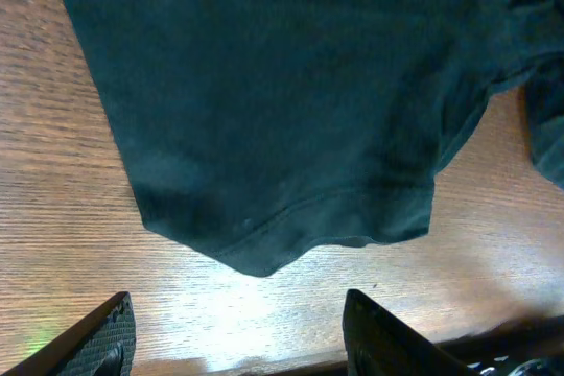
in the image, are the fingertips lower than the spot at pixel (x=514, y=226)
Yes.

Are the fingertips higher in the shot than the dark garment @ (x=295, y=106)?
No.

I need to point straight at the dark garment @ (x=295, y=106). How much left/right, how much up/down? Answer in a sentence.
To face the dark garment @ (x=295, y=106) head-on, the hand should translate 1.9cm right and 4.7cm up.

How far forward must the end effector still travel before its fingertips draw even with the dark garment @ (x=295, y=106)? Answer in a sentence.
The forward distance from the fingertips along the gripper's axis to the dark garment @ (x=295, y=106) is 4.2cm.

